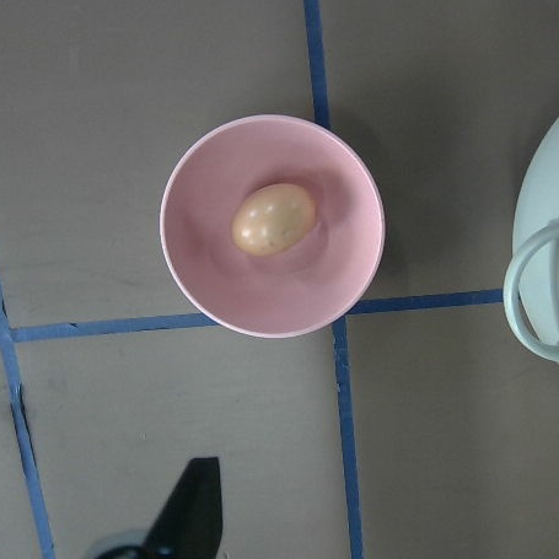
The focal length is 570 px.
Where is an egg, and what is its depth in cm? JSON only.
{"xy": [275, 215], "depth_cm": 35.9}
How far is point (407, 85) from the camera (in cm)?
38.1
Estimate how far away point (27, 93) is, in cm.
37.5
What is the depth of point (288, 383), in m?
0.42
